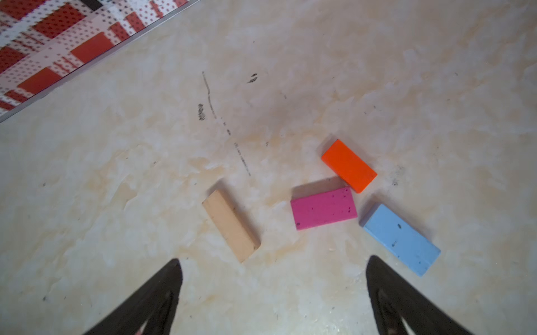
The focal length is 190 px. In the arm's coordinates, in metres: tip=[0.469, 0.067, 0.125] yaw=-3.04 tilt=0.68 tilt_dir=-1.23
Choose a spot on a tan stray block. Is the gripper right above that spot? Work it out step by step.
Tan stray block: at (231, 226)
Spot straight below the gripper: (289, 235)
Gap right in the picture ≈ -0.061 m
Gap up in the picture ≈ 0.009 m
Picture right, in the arm's axes = (cos(yaw), sin(yaw)) = (cos(-3.04), sin(-3.04)) = (-0.995, -0.101)
Picture up, in the arm's axes = (-sin(yaw), cos(yaw)) = (0.101, -0.995)
Move = gap right × picture right + gap up × picture up = -0.061 × (-0.995, -0.101) + 0.009 × (0.101, -0.995) = (0.062, -0.003) m
Target = tip + move = (0.469, 0.067) + (0.062, -0.003) = (0.531, 0.064) m
Length of the move = √(0.062² + (-0.003)²) = 0.062 m
Lined up (within 0.02 m)? 0.062 ≥ 0.02, so no
